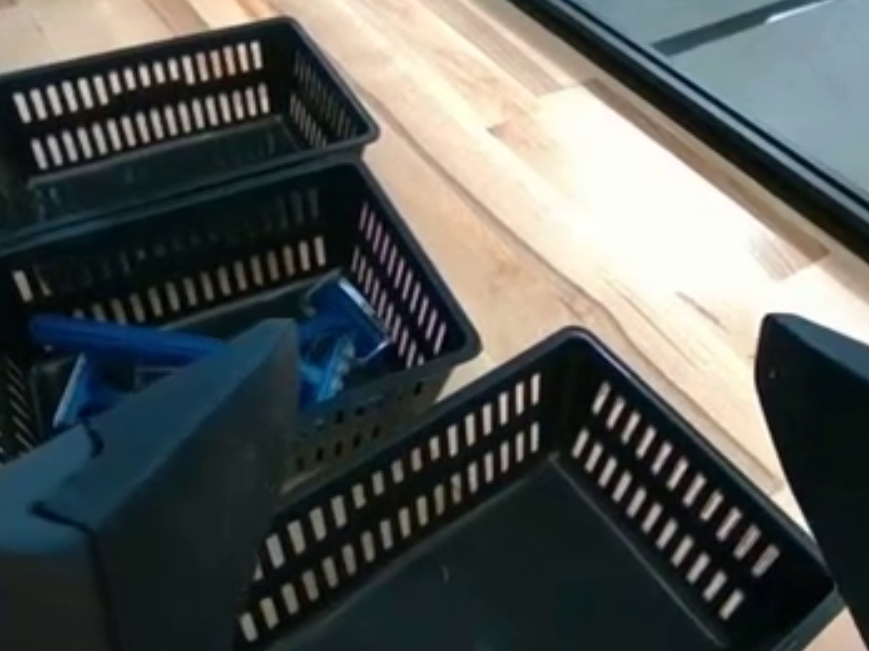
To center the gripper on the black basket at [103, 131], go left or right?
Left.
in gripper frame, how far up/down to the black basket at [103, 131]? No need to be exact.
4cm down.
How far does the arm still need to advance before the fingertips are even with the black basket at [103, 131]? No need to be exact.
29cm.
